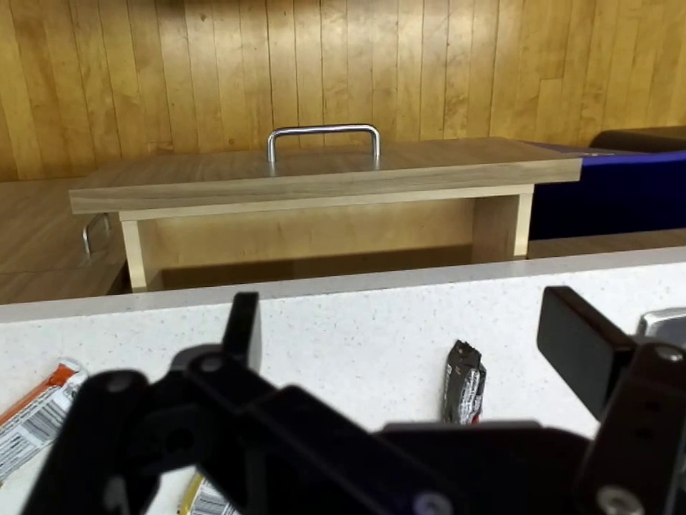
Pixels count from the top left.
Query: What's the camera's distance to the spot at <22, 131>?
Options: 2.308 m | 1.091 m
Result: 1.091 m
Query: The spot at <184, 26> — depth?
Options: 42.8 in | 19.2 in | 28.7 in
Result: 42.8 in
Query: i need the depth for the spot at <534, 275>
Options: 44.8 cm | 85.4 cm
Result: 44.8 cm
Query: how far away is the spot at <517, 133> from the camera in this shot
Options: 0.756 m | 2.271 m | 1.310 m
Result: 1.310 m
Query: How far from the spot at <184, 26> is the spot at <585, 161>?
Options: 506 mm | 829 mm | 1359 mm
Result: 829 mm
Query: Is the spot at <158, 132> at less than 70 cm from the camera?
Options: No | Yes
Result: No
